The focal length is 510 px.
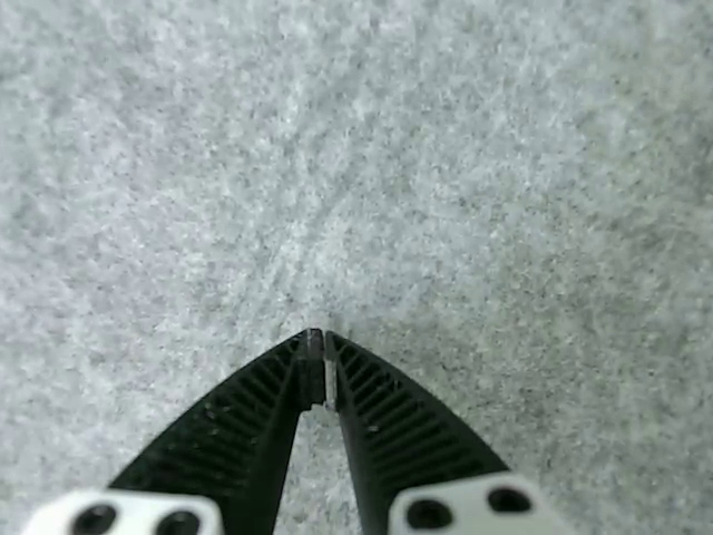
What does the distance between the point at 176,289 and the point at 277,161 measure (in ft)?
0.14

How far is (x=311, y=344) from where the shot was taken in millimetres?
119

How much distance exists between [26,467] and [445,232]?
5.18 inches

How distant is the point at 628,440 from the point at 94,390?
5.48 inches

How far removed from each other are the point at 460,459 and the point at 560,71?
3.55 inches

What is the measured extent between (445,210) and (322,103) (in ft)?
0.13

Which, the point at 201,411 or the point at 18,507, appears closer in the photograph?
the point at 201,411

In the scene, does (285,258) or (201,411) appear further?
(285,258)

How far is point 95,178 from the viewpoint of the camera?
0.429ft

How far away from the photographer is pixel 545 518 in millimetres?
72

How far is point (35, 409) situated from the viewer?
0.14 meters

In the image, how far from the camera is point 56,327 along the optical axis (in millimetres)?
136

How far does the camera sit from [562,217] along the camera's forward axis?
0.402ft

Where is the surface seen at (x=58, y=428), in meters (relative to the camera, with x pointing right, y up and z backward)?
(-0.078, -0.046, -0.139)

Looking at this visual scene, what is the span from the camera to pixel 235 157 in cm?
12.7

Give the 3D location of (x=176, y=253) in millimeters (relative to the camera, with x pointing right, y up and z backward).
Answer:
(-43, 2, -131)

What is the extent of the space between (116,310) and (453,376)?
89mm

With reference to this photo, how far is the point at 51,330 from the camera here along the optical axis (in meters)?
0.14

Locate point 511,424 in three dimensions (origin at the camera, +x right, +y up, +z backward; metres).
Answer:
(0.043, -0.041, -0.129)

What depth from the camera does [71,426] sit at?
13.9 cm
